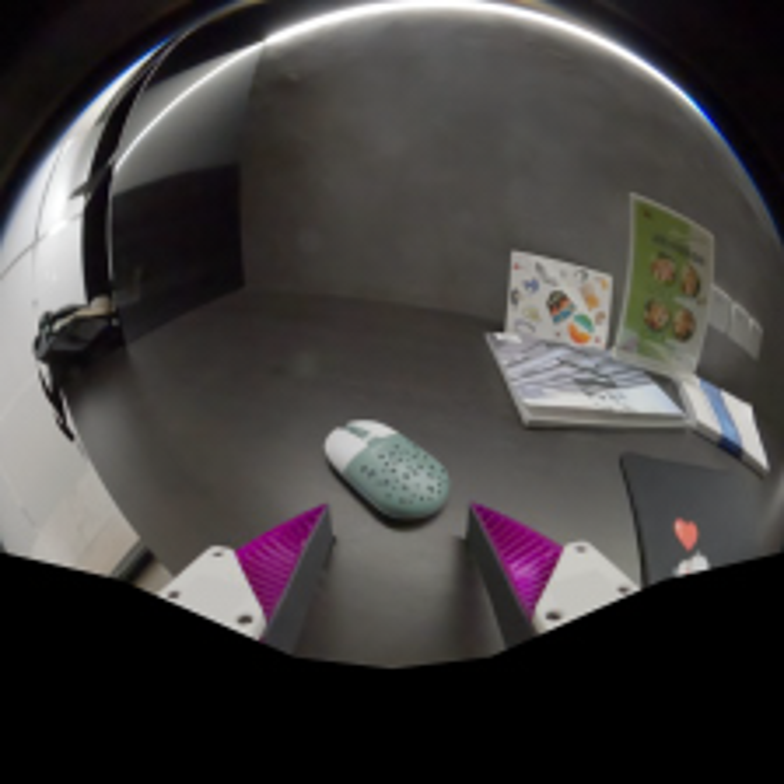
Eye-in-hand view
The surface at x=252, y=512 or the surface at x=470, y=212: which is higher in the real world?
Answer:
the surface at x=470, y=212
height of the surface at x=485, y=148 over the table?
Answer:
around 0.349 m
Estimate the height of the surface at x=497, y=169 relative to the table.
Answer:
around 0.305 m
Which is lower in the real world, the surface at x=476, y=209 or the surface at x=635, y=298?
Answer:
the surface at x=635, y=298
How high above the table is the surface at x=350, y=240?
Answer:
around 0.132 m
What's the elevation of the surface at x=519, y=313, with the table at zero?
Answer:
around 0.046 m
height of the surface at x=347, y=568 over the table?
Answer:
around 0.000 m
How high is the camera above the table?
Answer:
around 0.183 m
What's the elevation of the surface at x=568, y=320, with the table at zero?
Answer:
around 0.052 m
